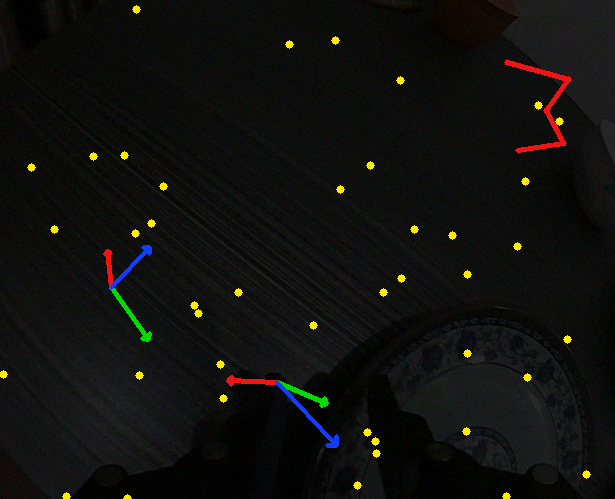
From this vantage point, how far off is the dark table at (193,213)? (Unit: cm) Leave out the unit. 17.1
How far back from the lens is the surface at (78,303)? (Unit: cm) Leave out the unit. 14.1
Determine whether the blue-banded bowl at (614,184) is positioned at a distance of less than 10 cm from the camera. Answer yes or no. No.
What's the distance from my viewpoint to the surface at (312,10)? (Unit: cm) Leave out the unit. 26.4
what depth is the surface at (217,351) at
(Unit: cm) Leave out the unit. 15.1
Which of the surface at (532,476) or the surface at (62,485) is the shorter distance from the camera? surface at (532,476)
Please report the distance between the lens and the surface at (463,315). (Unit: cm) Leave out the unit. 16.1
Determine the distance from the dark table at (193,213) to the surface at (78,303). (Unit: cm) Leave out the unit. 7.2
